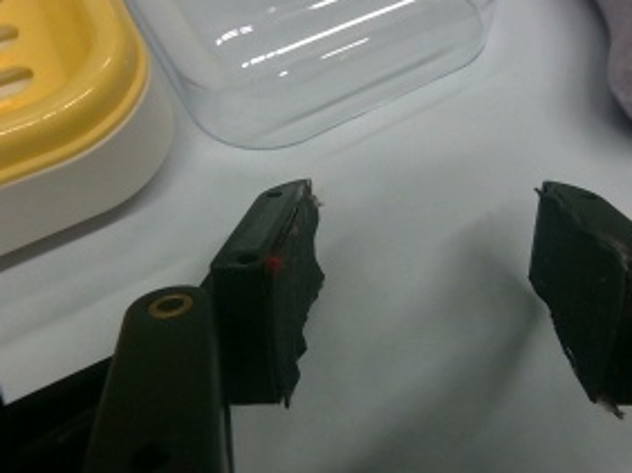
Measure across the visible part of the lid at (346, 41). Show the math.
Physical size: about 9.7 cm
Edge pixels: (160, 41), (482, 41)
Size in the image = 482 - 160 = 322 px
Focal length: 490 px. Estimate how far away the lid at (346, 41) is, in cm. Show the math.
Distance = focal length * physical size / size in the image = 490 * 9.7 / 322 = 14.8 cm
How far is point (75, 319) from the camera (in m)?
0.102
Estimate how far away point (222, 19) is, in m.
0.149
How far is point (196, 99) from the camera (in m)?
0.132
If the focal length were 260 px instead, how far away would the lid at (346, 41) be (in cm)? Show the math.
Distance = focal length * physical size / size in the image = 260 * 9.7 / 322 = 7.8 cm
